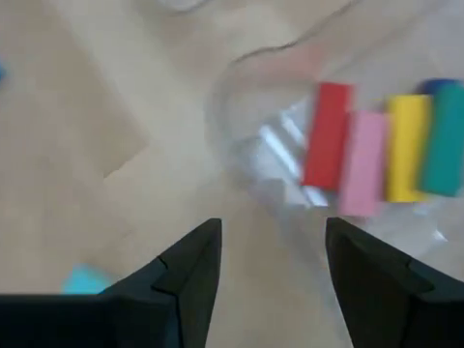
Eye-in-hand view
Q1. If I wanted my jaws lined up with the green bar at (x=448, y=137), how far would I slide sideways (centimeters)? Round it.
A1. Right by 12 cm

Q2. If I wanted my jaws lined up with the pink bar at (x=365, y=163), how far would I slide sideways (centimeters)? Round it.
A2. Right by 7 cm

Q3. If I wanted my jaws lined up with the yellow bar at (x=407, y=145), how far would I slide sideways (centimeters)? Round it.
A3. Right by 10 cm

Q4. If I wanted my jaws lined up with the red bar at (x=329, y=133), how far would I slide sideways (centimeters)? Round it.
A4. Right by 5 cm

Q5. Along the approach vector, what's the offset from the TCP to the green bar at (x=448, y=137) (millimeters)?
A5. 107 mm

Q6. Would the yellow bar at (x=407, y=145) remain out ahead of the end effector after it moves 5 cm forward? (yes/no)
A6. Yes

